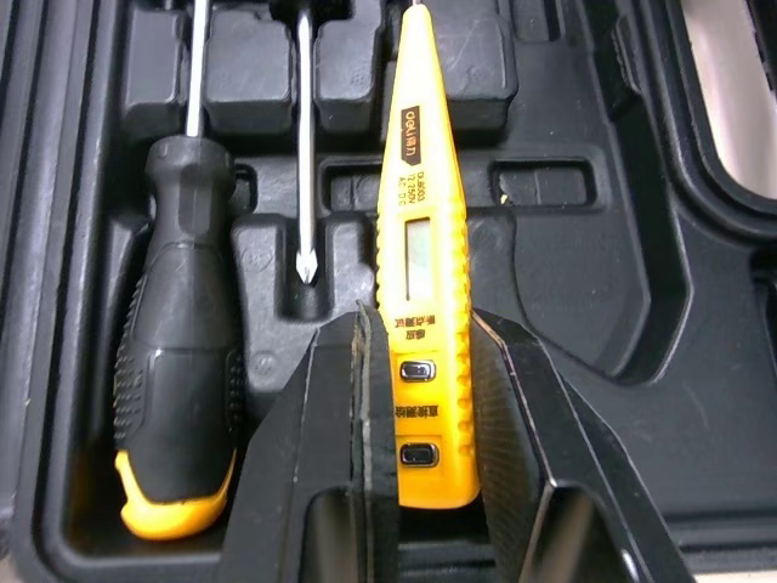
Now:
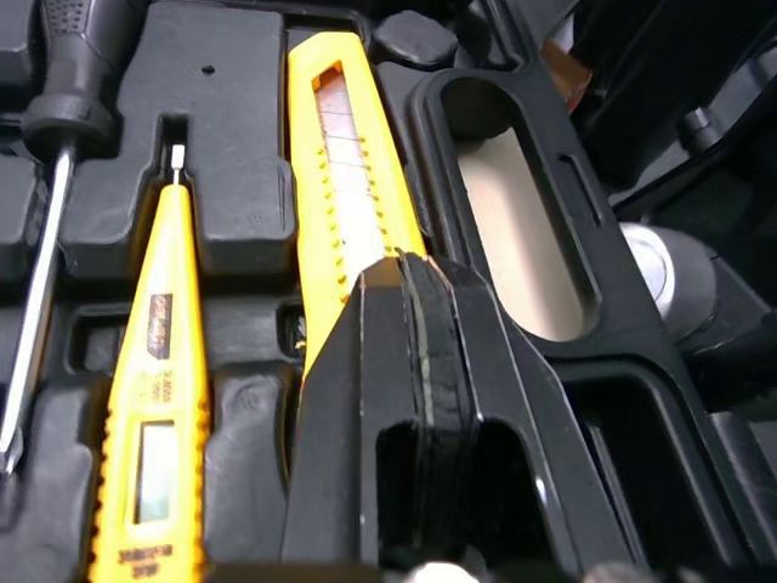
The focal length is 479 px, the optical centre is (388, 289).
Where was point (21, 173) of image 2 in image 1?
[276, 36]
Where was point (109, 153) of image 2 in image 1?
[344, 14]
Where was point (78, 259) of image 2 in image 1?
[332, 114]
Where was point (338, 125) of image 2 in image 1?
out of view
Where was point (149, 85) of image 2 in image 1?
out of view
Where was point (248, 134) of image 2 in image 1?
out of view
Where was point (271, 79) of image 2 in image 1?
out of view
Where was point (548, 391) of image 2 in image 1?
on the gripper
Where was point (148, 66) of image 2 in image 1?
out of view
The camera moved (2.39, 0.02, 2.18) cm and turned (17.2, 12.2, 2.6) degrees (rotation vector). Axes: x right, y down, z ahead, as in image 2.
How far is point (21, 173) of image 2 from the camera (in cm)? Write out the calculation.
Same point in image 1: (276, 36)
Lens distortion: small
Corrected for the turn = (276, 36) rotated by (-17.2, -12.2, -2.6) degrees = (171, 195)
Disparity in x = 171 - 21 = 150 px
Pixels from centre = 171 - 388 = -217 px
Depth = (focal length · move right - pixels from centre · move ahead) / disparity = (479 · 2.39 - (-217) · 2.18) / 150 = (1144.81 - (-473.06)) / 150 = 1617.87 / 150 = 10.8 cm
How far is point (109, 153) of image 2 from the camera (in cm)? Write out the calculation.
Same point in image 1: (344, 14)
Lens distortion: small
Corrected for the turn = (344, 14) rotated by (-17.2, -12.2, -2.6) degrees = (239, 179)
Disparity in x = 239 - 109 = 130 px
Pixels from centre = 239 - 388 = -149 px
Depth = (focal length · move right - pixels from centre · move ahead) / disparity = (479 · 2.39 - (-149) · 2.18) / 130 = (1144.81 - (-324.82)) / 130 = 1469.63 / 130 = 11.3 cm
